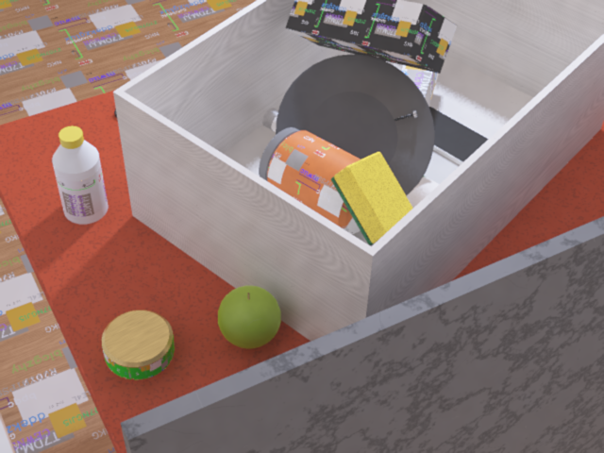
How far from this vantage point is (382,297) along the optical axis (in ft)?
3.62

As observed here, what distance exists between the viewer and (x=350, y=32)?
4.098 feet

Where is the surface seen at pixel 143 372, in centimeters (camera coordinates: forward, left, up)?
(115.1, 18.7, -17.3)

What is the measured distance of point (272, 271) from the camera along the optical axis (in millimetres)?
1176

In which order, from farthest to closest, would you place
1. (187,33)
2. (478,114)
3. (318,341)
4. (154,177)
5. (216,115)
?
(187,33) > (478,114) > (216,115) > (154,177) > (318,341)

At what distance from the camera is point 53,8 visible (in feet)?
9.34

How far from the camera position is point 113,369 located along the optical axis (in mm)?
1160

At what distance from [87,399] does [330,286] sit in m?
1.00

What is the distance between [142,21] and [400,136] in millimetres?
1687

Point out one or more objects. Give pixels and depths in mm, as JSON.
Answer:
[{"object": "bottle", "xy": [79, 177], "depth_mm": 1272}, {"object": "plate", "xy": [363, 112], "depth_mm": 1308}]

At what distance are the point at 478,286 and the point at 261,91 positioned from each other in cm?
55.9

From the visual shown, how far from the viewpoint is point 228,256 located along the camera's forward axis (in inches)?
48.34

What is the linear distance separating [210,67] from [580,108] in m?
0.51

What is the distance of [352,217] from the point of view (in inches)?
45.48

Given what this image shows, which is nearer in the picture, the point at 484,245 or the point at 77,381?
the point at 484,245

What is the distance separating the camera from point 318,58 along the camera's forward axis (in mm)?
1510

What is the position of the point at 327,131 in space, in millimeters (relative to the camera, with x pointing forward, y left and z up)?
(1299, -35, 127)

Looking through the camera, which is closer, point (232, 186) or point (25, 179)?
point (232, 186)
